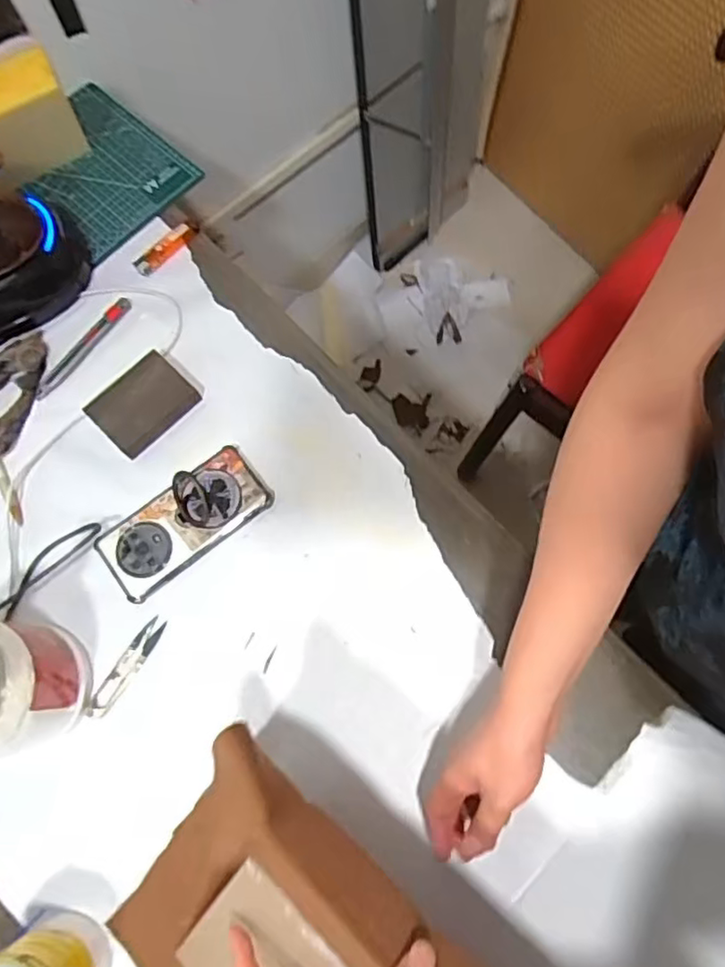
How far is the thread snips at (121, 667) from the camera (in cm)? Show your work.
Edges: (159, 618), (88, 716)
Physical size ≈ 11.9 cm
Size in pixels = √((159 - 88)² + (716 - 618)²) = 121 px
Focal length ≈ 630 px
Depth = focal length · physical size / size in pixels = 630 · 11.9 / 121 = 62.0 cm
